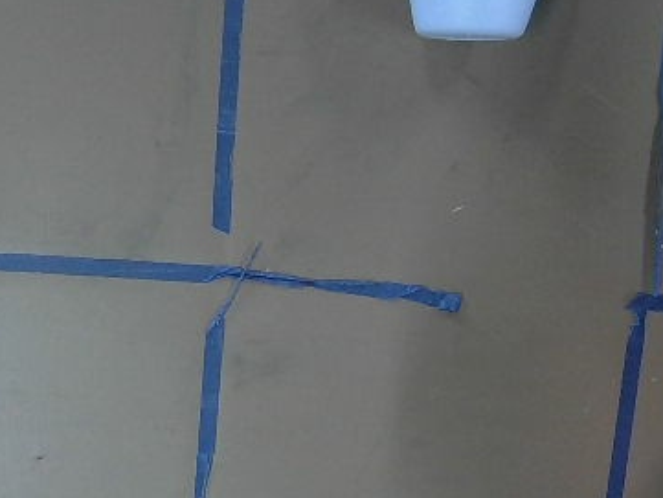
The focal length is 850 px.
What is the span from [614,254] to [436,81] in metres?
0.139

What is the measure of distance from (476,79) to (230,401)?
0.221 meters

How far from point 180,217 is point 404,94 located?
0.453 ft

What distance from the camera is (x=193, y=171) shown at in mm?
459

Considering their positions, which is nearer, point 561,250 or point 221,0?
point 221,0

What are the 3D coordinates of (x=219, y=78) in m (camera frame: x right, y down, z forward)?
(-0.060, -0.091, 0.457)

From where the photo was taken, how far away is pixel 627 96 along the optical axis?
1.597ft

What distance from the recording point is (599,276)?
1.615ft

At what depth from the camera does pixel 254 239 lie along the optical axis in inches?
18.32

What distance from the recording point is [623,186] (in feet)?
1.607

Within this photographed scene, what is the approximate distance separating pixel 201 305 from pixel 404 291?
0.372 ft

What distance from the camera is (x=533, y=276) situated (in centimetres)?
48.7

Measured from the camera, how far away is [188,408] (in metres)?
0.467

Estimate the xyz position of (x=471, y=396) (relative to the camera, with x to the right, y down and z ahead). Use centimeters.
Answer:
(7.9, 8.4, 48.8)

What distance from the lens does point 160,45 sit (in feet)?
1.482

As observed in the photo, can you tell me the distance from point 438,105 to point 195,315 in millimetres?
174

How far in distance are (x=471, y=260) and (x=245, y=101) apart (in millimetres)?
151

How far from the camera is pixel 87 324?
457 mm

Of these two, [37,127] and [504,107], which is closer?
[37,127]

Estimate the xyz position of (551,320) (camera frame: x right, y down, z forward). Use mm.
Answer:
(123, 41, 491)
